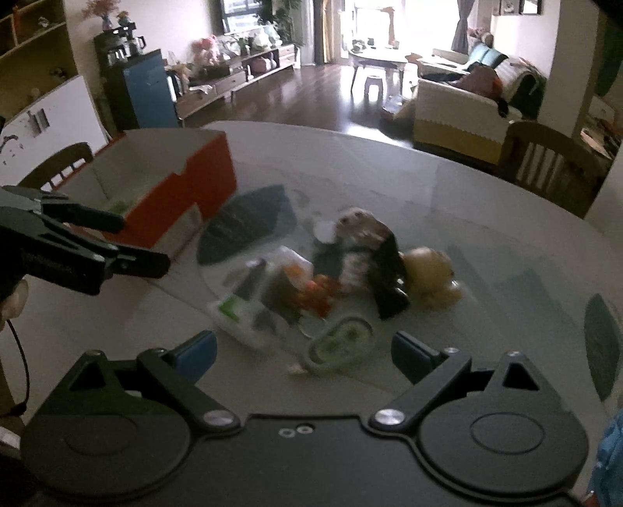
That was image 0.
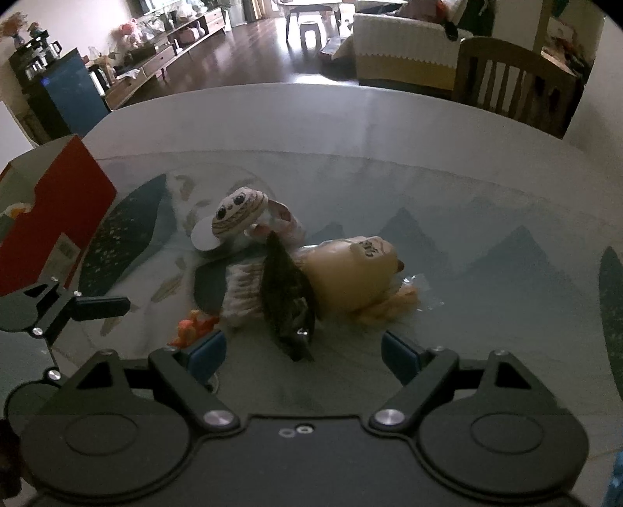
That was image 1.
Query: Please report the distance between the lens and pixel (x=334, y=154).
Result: 30.6 centimetres
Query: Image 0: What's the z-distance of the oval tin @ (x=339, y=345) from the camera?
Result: 27.9 centimetres
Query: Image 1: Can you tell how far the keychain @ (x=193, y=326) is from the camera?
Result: 20.1 centimetres
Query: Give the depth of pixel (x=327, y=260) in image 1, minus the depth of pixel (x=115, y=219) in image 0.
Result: -4.7 centimetres
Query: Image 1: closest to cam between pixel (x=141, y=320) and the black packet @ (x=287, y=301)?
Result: the black packet @ (x=287, y=301)
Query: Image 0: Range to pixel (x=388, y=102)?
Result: 236.5 centimetres
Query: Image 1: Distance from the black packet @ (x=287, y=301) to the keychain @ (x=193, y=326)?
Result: 8.0 centimetres
